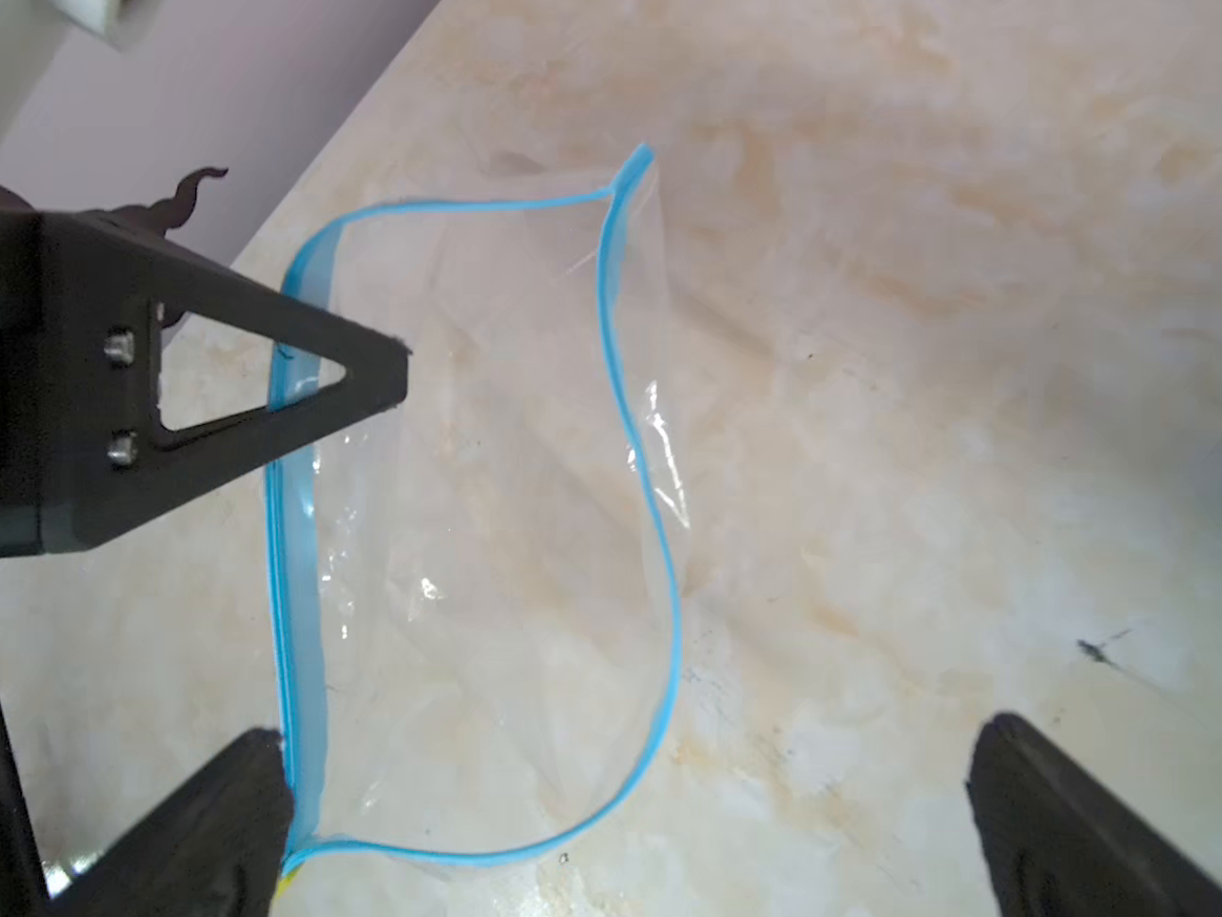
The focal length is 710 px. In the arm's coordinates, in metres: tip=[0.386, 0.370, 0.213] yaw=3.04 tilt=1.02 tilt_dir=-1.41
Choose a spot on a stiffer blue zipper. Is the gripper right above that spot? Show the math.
Stiffer blue zipper: pixel (676, 644)
Going straight down, the gripper lands at: (829, 763)
Gap right in the image ~ -0.055 m
Gap up in the image ~ 0.041 m
Image right, in the arm's axes = (cos(yaw), sin(yaw)) = (cos(3.04), sin(3.04)) = (-0.995, 0.101)
Image up, in the arm's axes = (-sin(yaw), cos(yaw)) = (-0.101, -0.995)
Move = gap right * image right + gap up * image up = -0.055 * (-0.995, 0.101) + 0.041 * (-0.101, -0.995) = (0.051, -0.046) m
New position = tip + move = (0.386, 0.370) + (0.051, -0.046) = (0.437, 0.324) m
Length of the move = sqrt(0.051**2 + (-0.046)**2) = 0.069 m
Lined up (within 0.02 m)? 0.069 >= 0.02, so no
